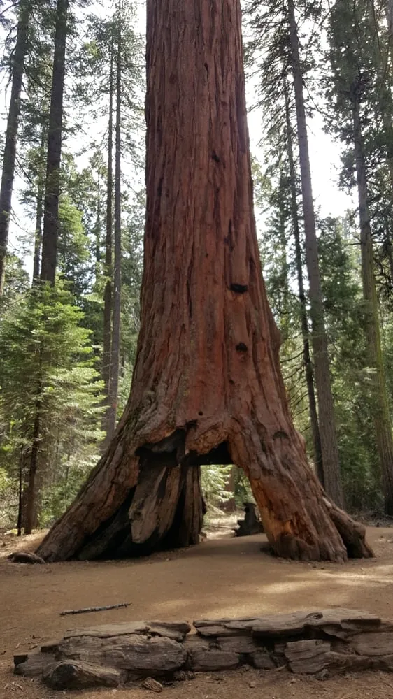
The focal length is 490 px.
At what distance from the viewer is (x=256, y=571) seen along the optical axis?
16.2 feet

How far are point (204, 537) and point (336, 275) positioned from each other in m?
9.61

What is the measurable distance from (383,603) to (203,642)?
1642 mm

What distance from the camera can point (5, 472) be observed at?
36.1ft

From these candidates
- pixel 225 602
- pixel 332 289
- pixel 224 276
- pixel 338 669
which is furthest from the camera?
pixel 332 289

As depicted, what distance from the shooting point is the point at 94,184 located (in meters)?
22.9

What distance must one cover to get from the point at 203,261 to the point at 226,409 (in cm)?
210

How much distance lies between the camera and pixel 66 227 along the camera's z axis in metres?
18.0

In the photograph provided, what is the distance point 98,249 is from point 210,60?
22.2 m

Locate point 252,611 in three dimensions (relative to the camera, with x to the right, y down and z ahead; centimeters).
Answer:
(39, 181, 337)

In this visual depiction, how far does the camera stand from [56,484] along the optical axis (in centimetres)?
1168

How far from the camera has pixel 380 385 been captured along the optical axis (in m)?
14.9

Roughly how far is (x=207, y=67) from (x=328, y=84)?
10.0m

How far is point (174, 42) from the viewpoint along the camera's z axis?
7.73 meters

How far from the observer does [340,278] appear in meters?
15.3

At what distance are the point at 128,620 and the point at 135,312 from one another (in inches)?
831

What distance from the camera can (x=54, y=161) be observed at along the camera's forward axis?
14.4 meters

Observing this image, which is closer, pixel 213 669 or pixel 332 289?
pixel 213 669

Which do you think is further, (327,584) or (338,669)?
(327,584)

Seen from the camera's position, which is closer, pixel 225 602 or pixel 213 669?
pixel 213 669

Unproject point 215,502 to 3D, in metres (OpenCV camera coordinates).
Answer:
(0.62, 4.90, 15.64)

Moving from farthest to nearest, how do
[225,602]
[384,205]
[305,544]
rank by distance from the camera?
[384,205]
[305,544]
[225,602]

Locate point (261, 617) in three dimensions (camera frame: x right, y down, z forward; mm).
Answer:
(375, 1555, 2828)
